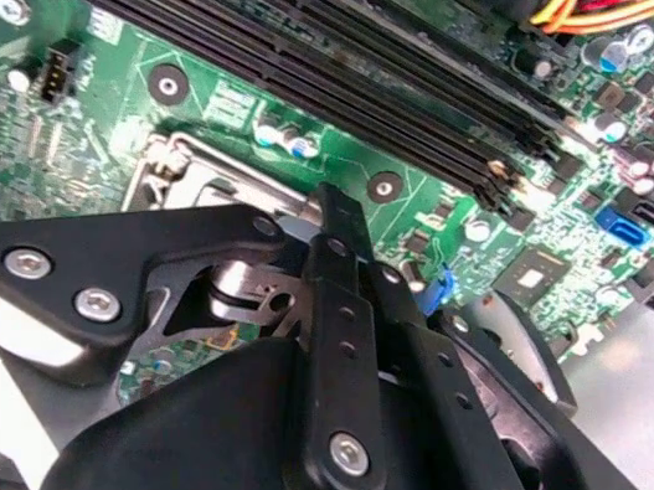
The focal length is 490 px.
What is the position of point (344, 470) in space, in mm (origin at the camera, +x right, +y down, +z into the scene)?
(2, 29, 63)

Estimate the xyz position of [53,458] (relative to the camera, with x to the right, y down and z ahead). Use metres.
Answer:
(-0.036, 0.028, 0.063)

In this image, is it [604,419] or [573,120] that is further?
[604,419]

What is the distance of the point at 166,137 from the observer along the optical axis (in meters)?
0.149

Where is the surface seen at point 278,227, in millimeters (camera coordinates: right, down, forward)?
(-12, -4, 119)

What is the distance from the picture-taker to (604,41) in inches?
5.52

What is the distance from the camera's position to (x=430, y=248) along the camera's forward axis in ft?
0.599

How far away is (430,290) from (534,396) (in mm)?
72

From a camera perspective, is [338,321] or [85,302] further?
[338,321]

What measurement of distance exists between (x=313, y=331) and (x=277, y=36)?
0.085m

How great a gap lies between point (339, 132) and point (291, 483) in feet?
0.370

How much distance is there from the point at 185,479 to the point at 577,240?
17.0cm

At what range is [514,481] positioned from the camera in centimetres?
7.6

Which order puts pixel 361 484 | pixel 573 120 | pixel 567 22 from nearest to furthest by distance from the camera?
pixel 361 484
pixel 567 22
pixel 573 120

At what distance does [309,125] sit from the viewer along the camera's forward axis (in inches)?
5.99

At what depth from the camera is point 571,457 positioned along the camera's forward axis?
9.5 cm

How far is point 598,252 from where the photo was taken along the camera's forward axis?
190 millimetres

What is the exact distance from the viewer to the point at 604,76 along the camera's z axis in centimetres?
15.1

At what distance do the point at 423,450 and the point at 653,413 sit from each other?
0.649ft

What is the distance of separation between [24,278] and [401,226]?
0.129 metres

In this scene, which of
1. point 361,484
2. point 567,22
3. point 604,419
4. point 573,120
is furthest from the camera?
point 604,419

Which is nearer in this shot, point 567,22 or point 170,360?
point 567,22

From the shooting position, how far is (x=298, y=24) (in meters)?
0.133
